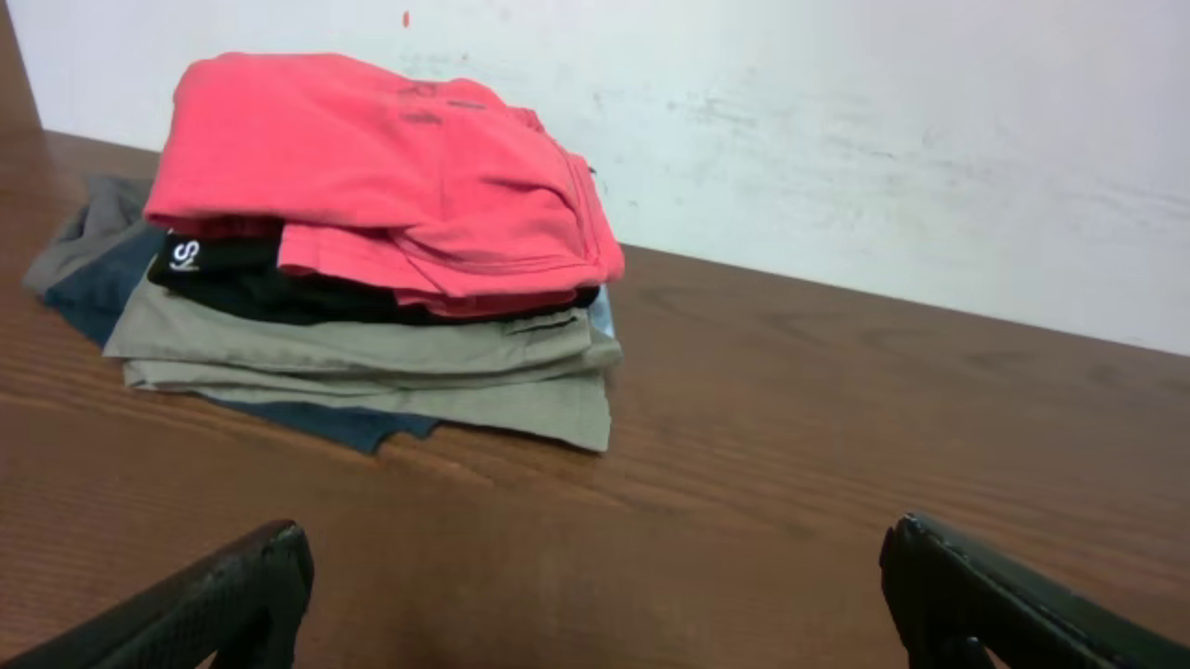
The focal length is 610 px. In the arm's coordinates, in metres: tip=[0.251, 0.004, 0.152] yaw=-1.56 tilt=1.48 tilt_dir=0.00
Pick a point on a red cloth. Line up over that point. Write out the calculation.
Red cloth: pixel (423, 188)
Where the gripper would land: below the picture
Error right in the picture ≈ -0.084 m
Error up in the picture ≈ 0.232 m
Picture right, in the arm's axes = (cos(yaw), sin(yaw)) = (cos(-1.56), sin(-1.56)) = (0.011, -1.000)
Picture up, in the arm's axes = (-sin(yaw), cos(yaw)) = (1.000, 0.011)
Move = error right × picture right + error up × picture up = -0.084 × (0.011, -1.000) + 0.232 × (1.000, 0.011) = (0.231, 0.087) m
New position = tip + move = (0.251, 0.004) + (0.231, 0.087) = (0.482, 0.091) m
Length of the move = √(0.231² + 0.087²) = 0.247 m
Lined up before the move (within 0.02 m)? 0.247 ≥ 0.02, so no
